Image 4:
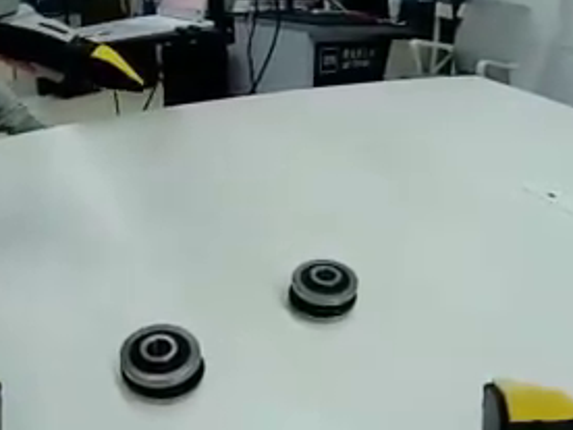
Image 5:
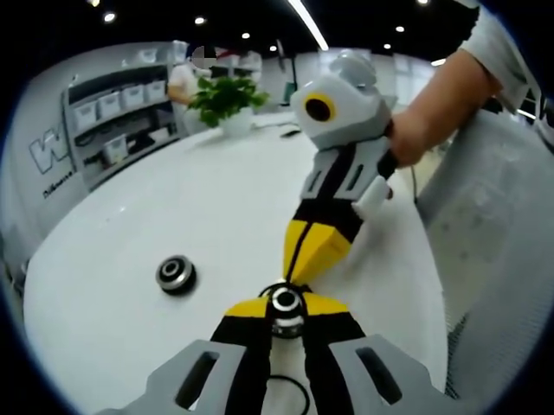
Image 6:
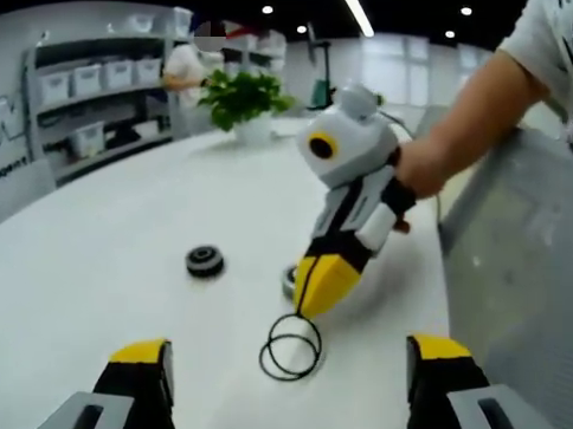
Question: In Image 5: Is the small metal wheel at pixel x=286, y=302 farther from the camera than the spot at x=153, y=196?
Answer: No

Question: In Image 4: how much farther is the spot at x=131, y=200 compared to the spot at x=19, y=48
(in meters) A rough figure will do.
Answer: 0.12 m

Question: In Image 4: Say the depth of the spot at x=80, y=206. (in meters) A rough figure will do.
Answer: 0.36 m

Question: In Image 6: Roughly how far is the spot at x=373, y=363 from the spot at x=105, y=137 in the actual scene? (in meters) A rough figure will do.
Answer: 2.61 m

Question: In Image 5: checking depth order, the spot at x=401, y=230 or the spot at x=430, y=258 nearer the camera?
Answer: The spot at x=430, y=258

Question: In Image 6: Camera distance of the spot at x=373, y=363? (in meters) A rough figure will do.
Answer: 0.16 m

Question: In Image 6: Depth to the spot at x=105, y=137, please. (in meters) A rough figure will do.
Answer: 1.86 m

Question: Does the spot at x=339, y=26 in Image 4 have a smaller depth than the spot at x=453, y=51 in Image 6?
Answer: Yes

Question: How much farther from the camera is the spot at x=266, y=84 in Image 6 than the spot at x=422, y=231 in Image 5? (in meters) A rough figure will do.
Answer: 0.64 m

